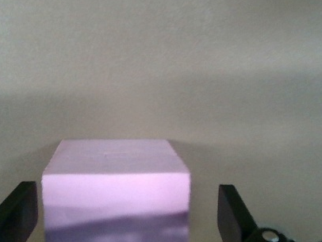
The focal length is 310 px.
1. what's the side-to-side gap from the fingers to the pink cube seen at (117,187)
[metres] Answer in a sentence.
The left-right offset of the pink cube seen at (117,187) with respect to the end effector is 0.002 metres to the left.
2. In the hand cam, gripper up or down to aim squarely at the pink cube seen at (117,187)? Answer in a sentence.
In the gripper's camera frame, the direction toward the pink cube seen at (117,187) is up.
3. what is distance of the pink cube seen at (117,187) to the camera
[metres] Answer in a sentence.
The z-distance from the camera to the pink cube seen at (117,187) is 0.125 metres.
